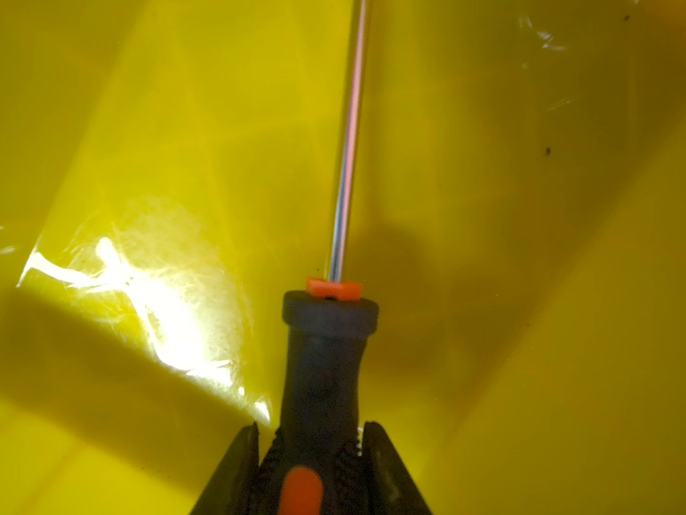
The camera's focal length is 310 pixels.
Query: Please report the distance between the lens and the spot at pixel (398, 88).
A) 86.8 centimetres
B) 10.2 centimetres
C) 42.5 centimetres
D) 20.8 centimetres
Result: B
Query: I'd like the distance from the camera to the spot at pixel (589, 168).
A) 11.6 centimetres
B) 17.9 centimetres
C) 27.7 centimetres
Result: A
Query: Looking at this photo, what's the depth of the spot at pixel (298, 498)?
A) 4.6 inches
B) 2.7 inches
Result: B
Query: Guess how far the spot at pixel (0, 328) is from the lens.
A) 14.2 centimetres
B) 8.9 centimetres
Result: B
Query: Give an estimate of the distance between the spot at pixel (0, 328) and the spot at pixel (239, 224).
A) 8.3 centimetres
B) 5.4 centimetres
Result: A
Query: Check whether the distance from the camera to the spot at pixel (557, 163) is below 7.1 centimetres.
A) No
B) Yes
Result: A
